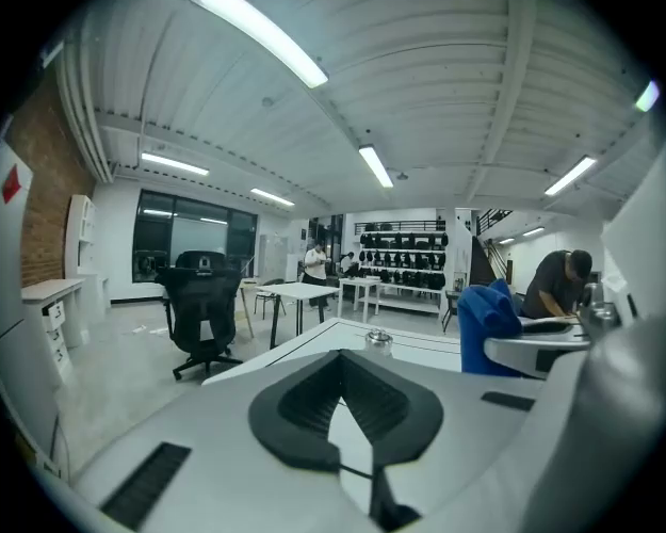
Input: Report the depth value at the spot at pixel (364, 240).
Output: Roughly 372.2 cm from the viewpoint.
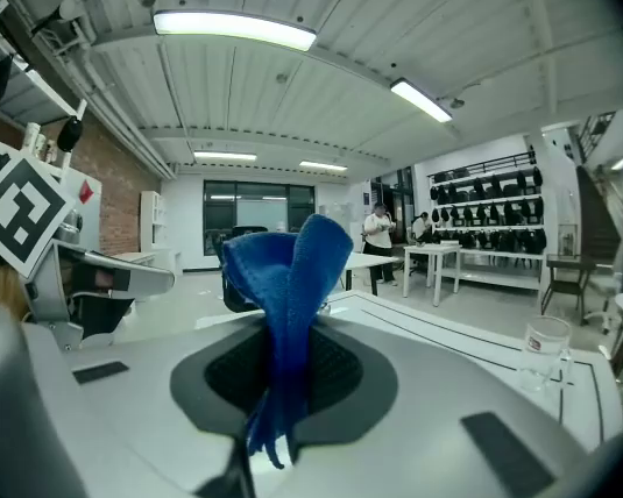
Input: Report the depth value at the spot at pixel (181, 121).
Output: Roughly 190.0 cm from the viewpoint.
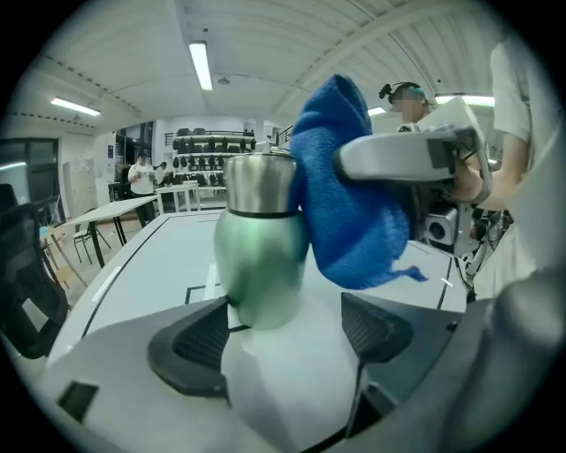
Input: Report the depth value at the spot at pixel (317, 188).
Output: Roughly 9.5 cm from the viewpoint.
